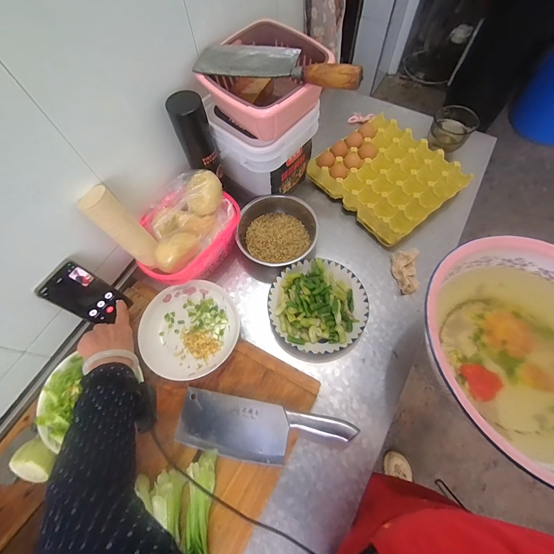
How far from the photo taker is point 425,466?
46.23 inches

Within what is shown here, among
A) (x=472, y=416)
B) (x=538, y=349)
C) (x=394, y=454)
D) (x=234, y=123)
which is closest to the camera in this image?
(x=472, y=416)

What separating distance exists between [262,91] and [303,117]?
0.315 feet

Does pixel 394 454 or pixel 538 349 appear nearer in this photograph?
pixel 538 349

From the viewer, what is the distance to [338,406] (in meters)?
0.55

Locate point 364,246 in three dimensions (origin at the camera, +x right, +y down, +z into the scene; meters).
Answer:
(0.209, -0.073, 0.689)

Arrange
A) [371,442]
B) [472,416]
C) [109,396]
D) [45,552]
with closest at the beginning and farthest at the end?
[45,552], [472,416], [109,396], [371,442]

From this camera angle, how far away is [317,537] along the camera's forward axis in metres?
0.47

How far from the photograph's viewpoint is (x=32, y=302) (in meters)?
0.53

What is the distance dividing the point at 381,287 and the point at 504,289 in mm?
218

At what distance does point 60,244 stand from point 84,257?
0.387ft

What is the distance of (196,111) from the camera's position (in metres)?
0.51

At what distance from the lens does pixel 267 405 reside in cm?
51.1

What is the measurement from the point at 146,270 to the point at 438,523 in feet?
1.81

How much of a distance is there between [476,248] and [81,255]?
0.67 meters

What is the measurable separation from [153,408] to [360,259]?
20.02 inches

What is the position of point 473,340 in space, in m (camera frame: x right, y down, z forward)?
(0.305, 0.098, 0.447)

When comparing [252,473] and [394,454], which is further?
[394,454]

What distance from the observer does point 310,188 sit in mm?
770

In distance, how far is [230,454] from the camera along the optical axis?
0.50 metres

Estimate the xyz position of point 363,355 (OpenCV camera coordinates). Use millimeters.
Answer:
(176, 159, 584)

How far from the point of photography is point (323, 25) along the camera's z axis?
0.80 m

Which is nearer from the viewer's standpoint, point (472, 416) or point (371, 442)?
point (472, 416)
